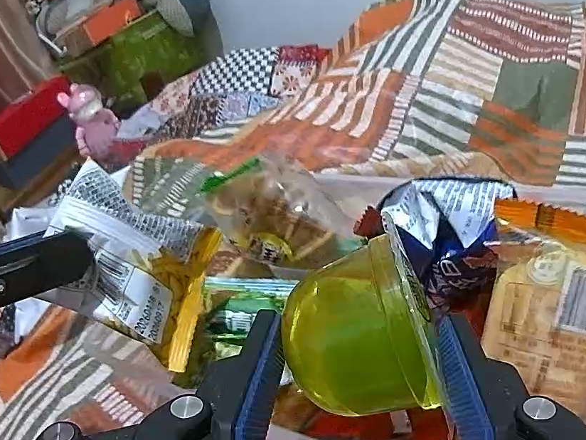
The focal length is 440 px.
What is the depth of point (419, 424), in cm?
16.1
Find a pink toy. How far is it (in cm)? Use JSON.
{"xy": [96, 123], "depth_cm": 93.2}
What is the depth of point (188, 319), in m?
0.16
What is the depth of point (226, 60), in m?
1.02
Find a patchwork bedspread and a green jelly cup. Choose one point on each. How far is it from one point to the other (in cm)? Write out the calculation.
Patchwork bedspread: pixel (444, 78), depth ≈ 50.9 cm
Green jelly cup: pixel (357, 332), depth ≈ 11.0 cm
Gap across the image ≈ 22.4 cm
Depth gap = 50.9 - 11.0 = 39.9 cm
Straight-line distance = √(gap across the image² + depth gap²) = √(22.4² + 39.9²) = 45.8 cm
